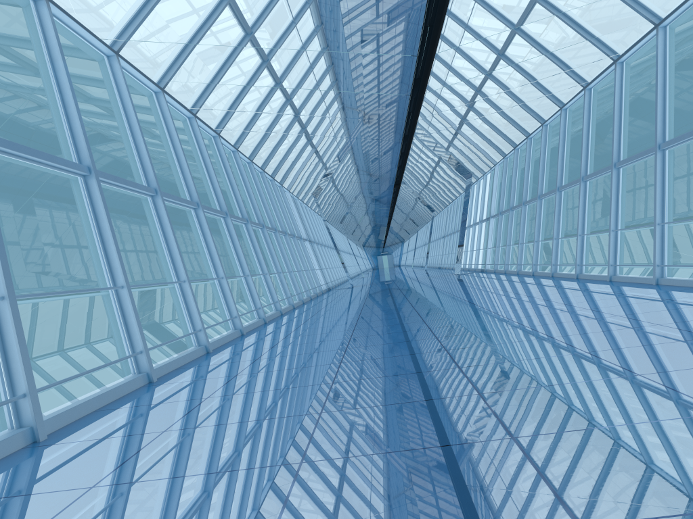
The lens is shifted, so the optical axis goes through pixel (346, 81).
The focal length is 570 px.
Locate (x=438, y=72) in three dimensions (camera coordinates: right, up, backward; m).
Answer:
(1.45, 0.13, -9.00)

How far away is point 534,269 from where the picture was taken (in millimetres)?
17063

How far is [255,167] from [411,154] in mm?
6201

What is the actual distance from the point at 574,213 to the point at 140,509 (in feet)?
96.8

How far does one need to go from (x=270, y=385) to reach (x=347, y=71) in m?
5.02

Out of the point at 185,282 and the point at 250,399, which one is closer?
the point at 250,399

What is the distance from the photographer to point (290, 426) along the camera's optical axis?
340 centimetres

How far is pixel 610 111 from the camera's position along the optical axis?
1326 inches

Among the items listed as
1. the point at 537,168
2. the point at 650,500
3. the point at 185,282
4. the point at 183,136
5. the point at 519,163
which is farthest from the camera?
the point at 519,163

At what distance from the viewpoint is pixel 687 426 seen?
2567 mm

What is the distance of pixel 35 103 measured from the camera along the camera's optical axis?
40.4 meters

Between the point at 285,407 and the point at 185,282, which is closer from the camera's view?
the point at 285,407

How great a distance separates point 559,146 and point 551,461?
48.2ft

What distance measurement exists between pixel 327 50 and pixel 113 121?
31.1 meters

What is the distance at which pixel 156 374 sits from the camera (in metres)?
5.93

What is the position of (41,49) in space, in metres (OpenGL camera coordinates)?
(-22.61, 2.34, -42.49)

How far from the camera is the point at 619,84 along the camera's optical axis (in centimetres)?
1249

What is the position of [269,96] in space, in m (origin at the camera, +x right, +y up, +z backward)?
(-1.44, -0.28, -10.74)

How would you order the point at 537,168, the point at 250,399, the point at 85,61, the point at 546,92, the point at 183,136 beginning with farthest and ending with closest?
the point at 85,61 > the point at 537,168 > the point at 183,136 > the point at 546,92 > the point at 250,399

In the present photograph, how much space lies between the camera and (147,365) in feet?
18.8

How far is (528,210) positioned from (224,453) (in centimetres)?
3128

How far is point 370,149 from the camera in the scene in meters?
14.9
